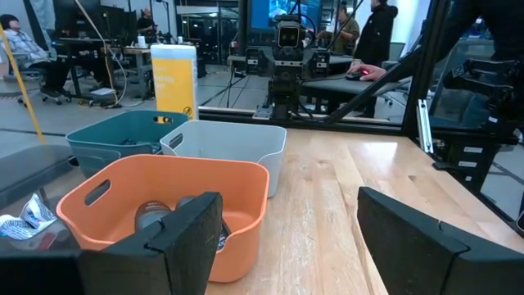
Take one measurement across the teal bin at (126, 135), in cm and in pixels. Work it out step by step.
True span: about 22.2 cm
Edge pixels: (74, 155), (188, 117)
Apparent span = sqrt((188 - 74)^2 + (155 - 117)^2) = 120 px
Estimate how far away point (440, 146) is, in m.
0.736
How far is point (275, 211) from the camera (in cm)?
39.7
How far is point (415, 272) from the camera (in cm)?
7.1
